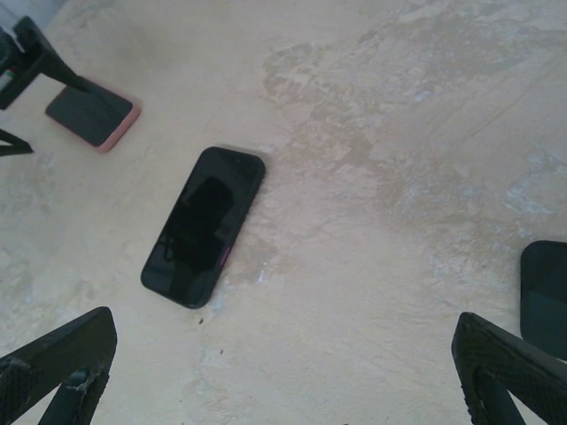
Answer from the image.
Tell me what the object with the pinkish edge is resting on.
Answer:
It is resting on the mottled beige surface.
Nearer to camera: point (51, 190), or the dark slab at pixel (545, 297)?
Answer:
The dark slab at pixel (545, 297) is nearer the lens.
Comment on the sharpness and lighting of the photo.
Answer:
Slightly soft, with dim, even light.
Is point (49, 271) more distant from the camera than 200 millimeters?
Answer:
yes
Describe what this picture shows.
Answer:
Several dark, smooth, rounded rectangular objects that look like phones lie on a mottled beige surface, with dark gripper parts at the edges of the view.
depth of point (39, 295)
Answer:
Its depth is about 360 millimeters.
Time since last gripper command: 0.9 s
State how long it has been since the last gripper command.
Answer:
0.9 s
